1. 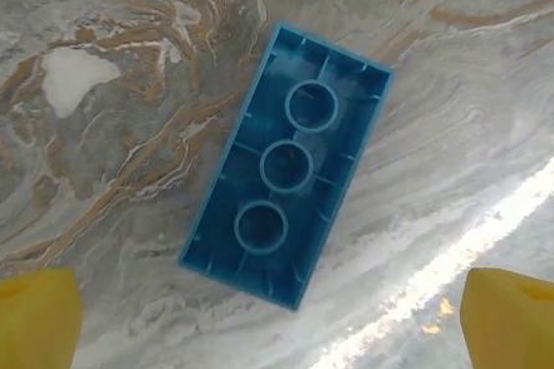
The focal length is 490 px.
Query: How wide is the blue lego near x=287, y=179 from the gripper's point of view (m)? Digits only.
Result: 0.03
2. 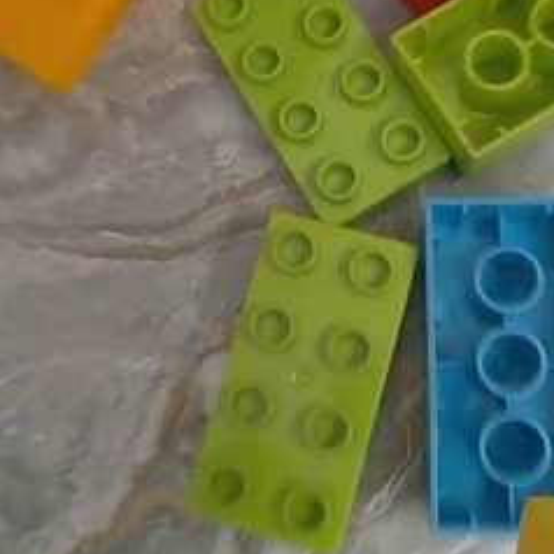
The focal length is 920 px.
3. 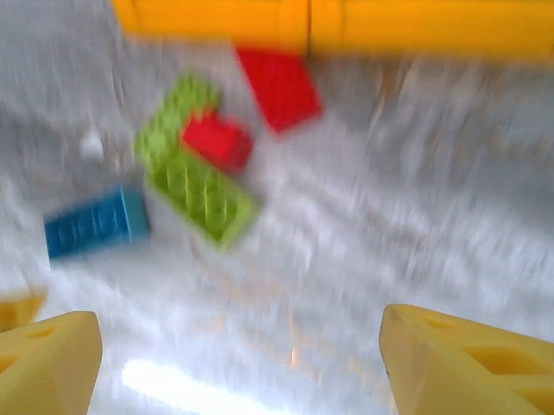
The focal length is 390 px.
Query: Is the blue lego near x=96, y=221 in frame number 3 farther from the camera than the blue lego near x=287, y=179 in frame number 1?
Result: Yes
